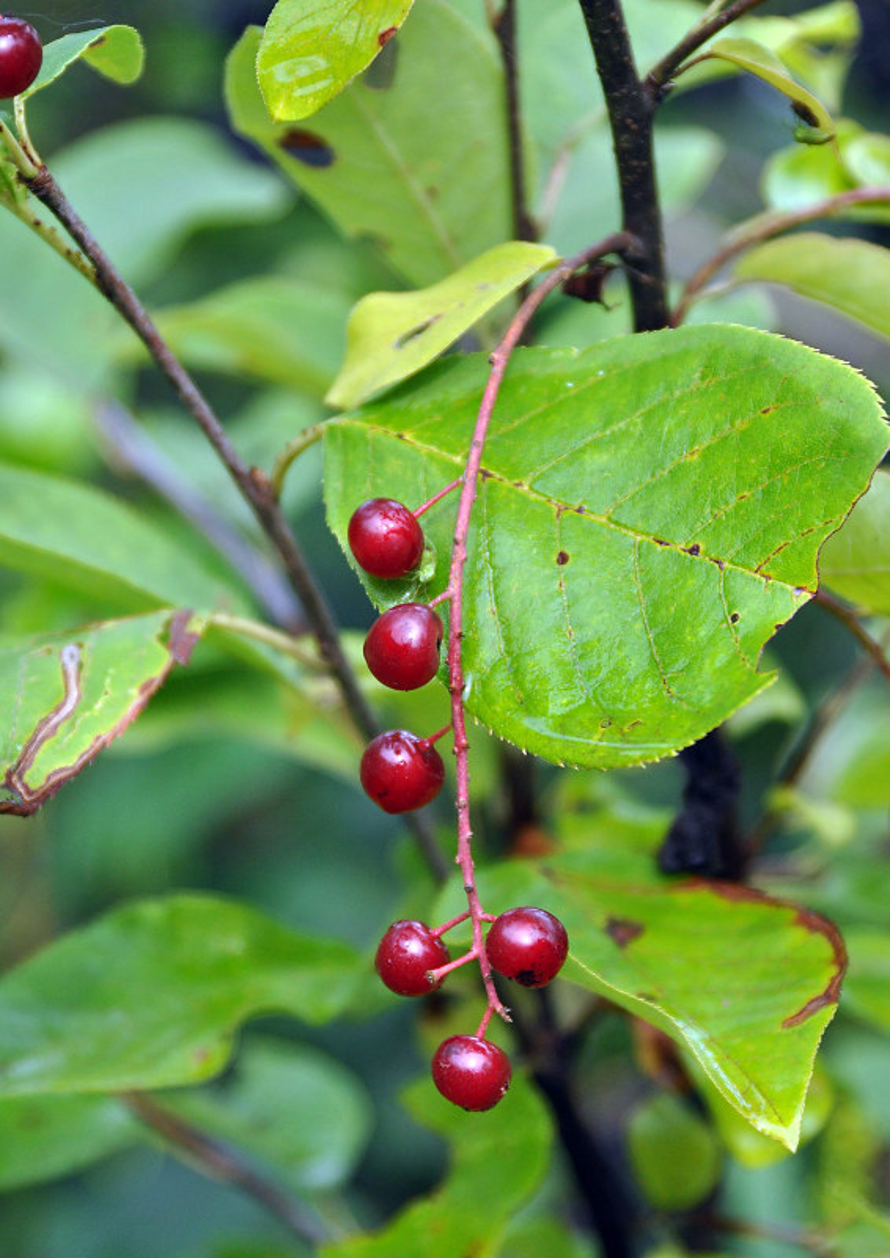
> Compute the depth of the spot at pixel [409, 952] in camera coordinates.
16.9 cm.
> Need depth of the dark brown branch @ [236, 469] from the camera.
20.0 cm.
> Estimate depth: the green leaf @ [692, 966].
19.3 cm.
> Give me the range from the camera to the branched pedicel.
17.4 cm.
